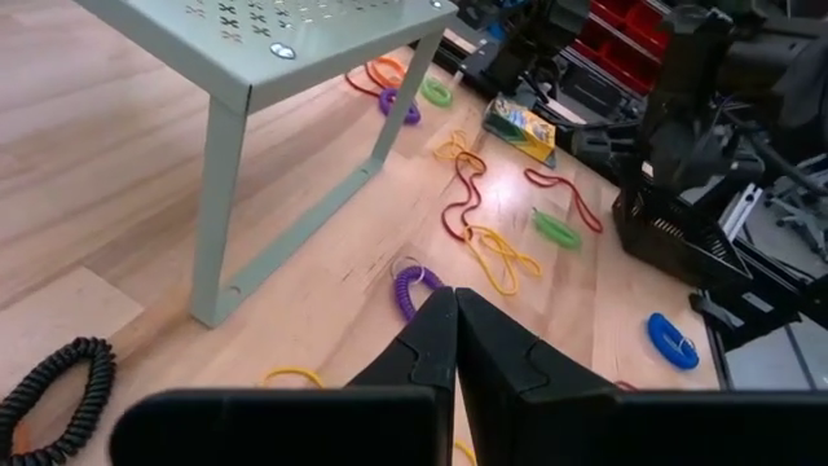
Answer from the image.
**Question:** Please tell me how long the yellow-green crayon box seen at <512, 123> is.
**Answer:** That's around 0.103 meters.

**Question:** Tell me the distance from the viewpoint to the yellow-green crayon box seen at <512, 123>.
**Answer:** About 0.548 meters from the camera.

